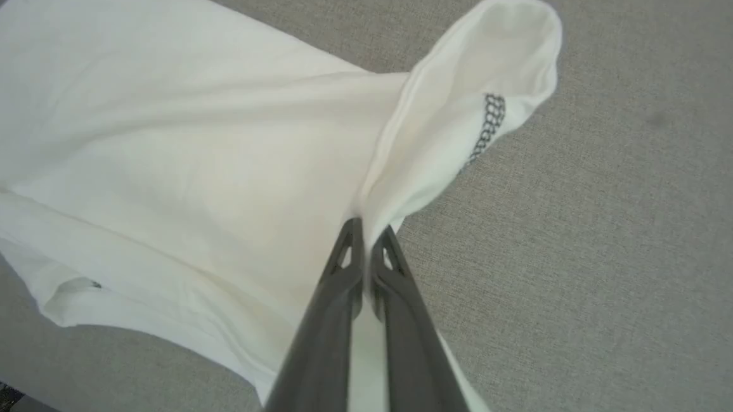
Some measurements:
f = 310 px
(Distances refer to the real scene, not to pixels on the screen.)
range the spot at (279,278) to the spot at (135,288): 8.1cm
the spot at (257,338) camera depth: 16.8cm
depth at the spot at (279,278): 17.6cm
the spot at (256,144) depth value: 17.9cm
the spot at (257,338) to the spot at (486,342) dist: 12.8cm
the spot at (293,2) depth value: 19.1cm
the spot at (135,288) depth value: 17.0cm
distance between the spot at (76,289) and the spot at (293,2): 22.0cm
